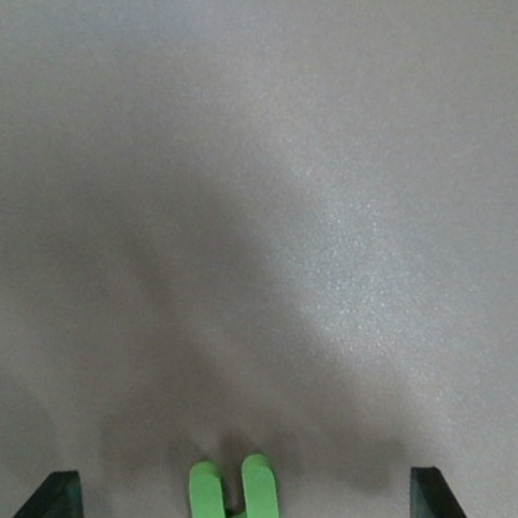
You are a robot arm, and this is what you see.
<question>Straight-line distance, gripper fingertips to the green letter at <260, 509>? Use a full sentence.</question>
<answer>The straight-line distance between the gripper tips and the green letter at <260, 509> is 1.3 centimetres.</answer>
